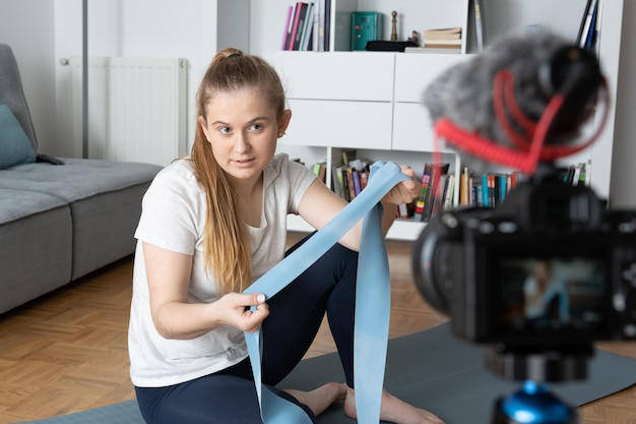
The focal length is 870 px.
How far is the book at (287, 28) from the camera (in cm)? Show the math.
Edge pixels: (290, 5), (284, 50)
Real size ≈ 20.8 cm
Size in the image = √((290 - 284)² + (50 - 5)²) = 45 px
Distance = focal length · real size / size in the image = 870 · 20.8 / 45 = 402.1 cm
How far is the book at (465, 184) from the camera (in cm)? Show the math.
Edge pixels: (465, 167), (464, 205)
Real size ≈ 17.5 cm
Size in the image = √((465 - 464)² + (205 - 167)²) = 38 px
Distance = focal length · real size / size in the image = 870 · 17.5 / 38 = 400.7 cm
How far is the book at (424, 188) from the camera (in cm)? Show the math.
Edge pixels: (431, 164), (416, 220)
Real size ≈ 27.3 cm
Size in the image = √((431 - 416)² + (220 - 164)²) = 58 px
Distance = focal length · real size / size in the image = 870 · 27.3 / 58 = 409.5 cm
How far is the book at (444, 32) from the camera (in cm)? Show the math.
Edge pixels: (422, 35), (461, 33)
Real size ≈ 17.2 cm
Size in the image = √((461 - 422)² + (35 - 33)²) = 39 px
Distance = focal length · real size / size in the image = 870 · 17.2 / 39 = 383.7 cm
